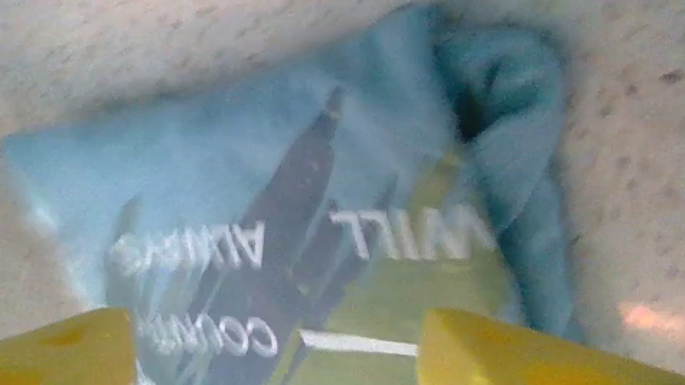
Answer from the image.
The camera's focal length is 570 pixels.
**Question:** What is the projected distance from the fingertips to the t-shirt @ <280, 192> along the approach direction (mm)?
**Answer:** 67 mm

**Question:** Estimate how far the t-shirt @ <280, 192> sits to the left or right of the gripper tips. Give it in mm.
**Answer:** right by 2 mm

